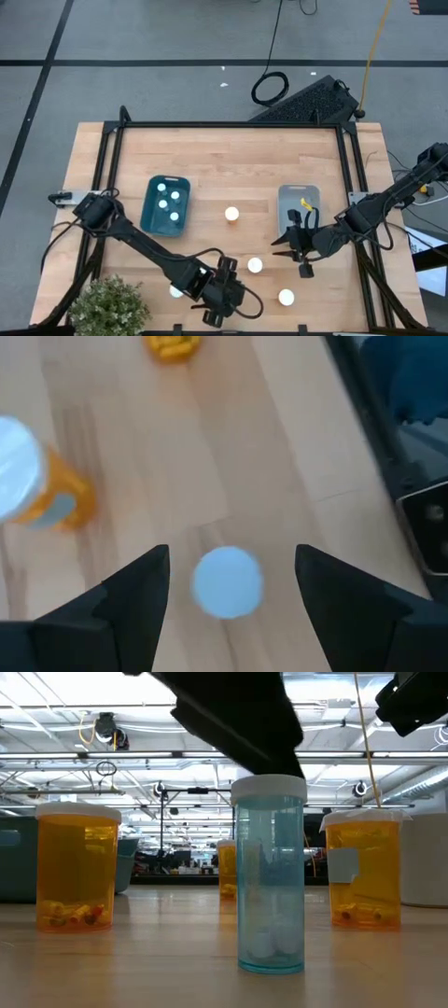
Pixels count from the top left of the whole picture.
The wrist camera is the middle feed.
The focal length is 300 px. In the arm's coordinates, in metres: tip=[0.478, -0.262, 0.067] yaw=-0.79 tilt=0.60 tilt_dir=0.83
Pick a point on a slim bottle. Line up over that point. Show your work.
Slim bottle: pixel (226, 581)
Where the gripper would land: (234, 560)
Offset right in the image ≈ -0.003 m
Offset up in the image ≈ -0.008 m
Image right, in the arm's axes = (cos(yaw), sin(yaw)) = (cos(-0.79), sin(-0.79)) = (0.704, -0.710)
Image up, in the arm's axes = (-sin(yaw), cos(yaw)) = (0.710, 0.704)
Move = offset right * image right + offset up * image up = -0.003 * (0.704, -0.710) + (-0.008) * (0.710, 0.704) = (-0.008, -0.004) m
Target = tip + move = (0.478, -0.262) + (-0.008, -0.004) = (0.470, -0.266) m
Length of the move = sqrt((-0.008)^2 + (-0.004)^2) = 0.009 m
Already lined up (within 0.02 m)? 0.009 < 0.02, so yes
